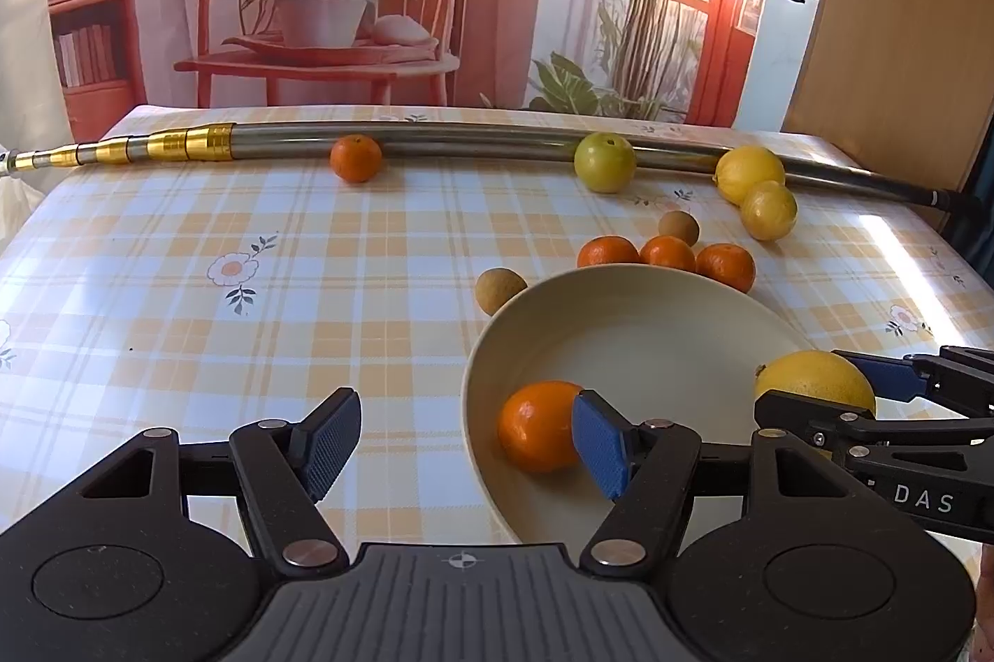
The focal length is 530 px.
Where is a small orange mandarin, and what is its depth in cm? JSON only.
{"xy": [537, 425], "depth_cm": 18.5}
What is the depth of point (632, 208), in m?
0.382
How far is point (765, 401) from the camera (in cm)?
18.7
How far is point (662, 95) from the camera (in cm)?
79.7
